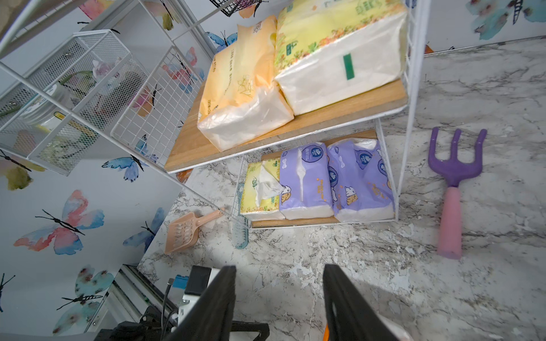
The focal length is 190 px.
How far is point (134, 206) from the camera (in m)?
0.604
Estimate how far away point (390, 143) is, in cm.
40.6
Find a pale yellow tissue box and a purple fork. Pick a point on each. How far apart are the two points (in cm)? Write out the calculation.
Pale yellow tissue box: pixel (268, 212), depth ≈ 38.2 cm
Purple fork: pixel (455, 171), depth ≈ 31.9 cm
Difference across the image ≈ 32.6 cm
Depth difference = 38.2 - 31.9 = 6.3 cm
Straight-line distance = sqrt(difference across the image^2 + depth difference^2) = sqrt(32.6^2 + 6.3^2) = 33.2 cm
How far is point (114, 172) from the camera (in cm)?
55.5
